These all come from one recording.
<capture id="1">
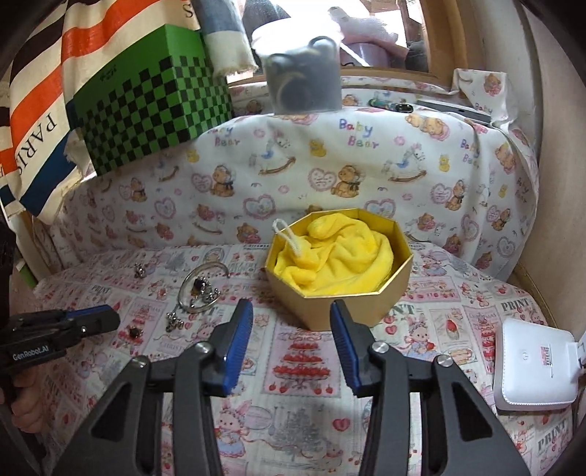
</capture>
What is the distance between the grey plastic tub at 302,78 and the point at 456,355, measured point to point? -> 27.5 cm
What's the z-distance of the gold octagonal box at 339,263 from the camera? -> 20.4 cm
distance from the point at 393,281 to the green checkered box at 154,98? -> 26.3 cm
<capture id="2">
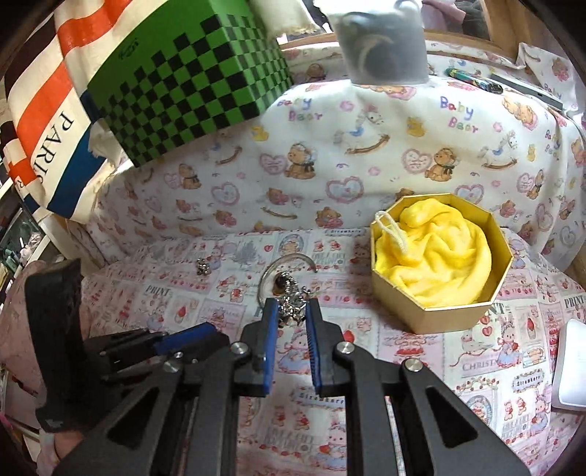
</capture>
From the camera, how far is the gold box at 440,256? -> 16.3 cm
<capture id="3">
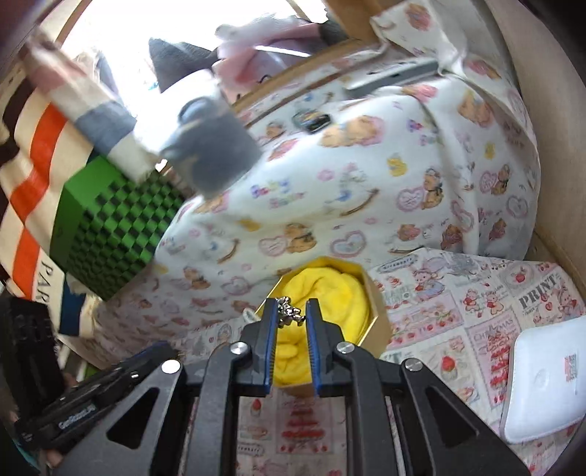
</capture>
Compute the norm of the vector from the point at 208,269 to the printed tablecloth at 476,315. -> 26.7 cm
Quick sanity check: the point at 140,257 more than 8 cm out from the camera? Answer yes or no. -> Yes
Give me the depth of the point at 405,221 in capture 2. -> 18.1 cm
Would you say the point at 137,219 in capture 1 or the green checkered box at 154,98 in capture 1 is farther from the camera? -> The point at 137,219 in capture 1
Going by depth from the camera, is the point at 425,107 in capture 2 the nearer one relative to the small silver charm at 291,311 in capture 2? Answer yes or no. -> Yes
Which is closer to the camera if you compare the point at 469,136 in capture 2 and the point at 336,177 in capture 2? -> The point at 469,136 in capture 2
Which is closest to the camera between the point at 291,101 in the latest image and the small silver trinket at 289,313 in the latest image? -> The small silver trinket at 289,313 in the latest image
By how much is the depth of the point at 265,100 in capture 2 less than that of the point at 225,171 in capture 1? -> 7.0 cm
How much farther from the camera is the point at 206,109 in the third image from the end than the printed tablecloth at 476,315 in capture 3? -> 7.0 cm
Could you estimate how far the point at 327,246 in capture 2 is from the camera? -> 22.8 cm
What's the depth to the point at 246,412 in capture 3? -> 17.7 cm
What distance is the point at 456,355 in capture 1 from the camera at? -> 12.2 cm
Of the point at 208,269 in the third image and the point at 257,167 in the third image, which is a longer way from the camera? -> The point at 208,269 in the third image
